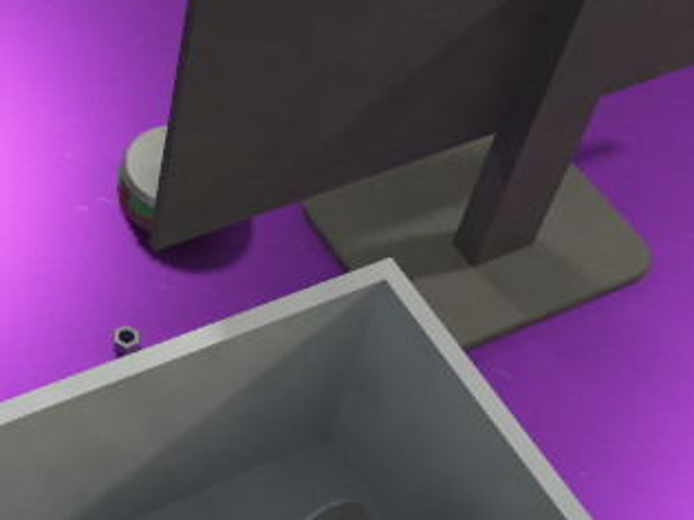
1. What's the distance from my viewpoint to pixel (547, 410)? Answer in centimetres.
103.1 centimetres
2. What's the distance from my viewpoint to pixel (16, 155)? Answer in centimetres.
107.6 centimetres
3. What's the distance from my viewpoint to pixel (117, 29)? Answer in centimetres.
118.2 centimetres
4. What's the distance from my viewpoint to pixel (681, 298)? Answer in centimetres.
111.9 centimetres
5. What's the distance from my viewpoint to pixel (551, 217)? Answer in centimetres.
113.1 centimetres
